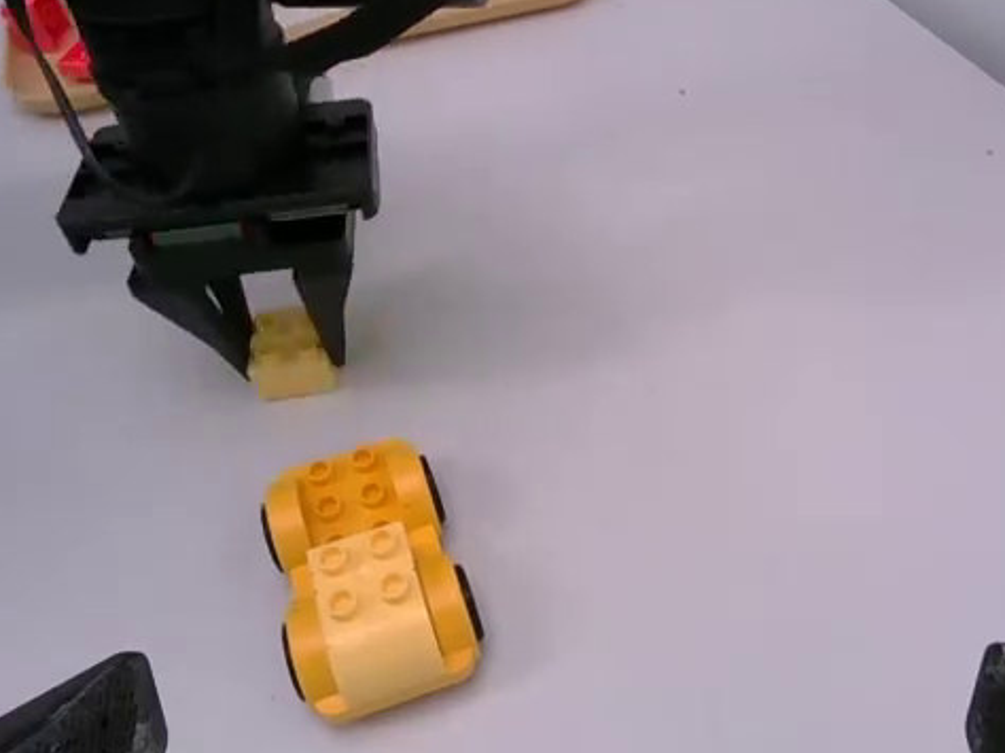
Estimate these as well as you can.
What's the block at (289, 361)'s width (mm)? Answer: 29
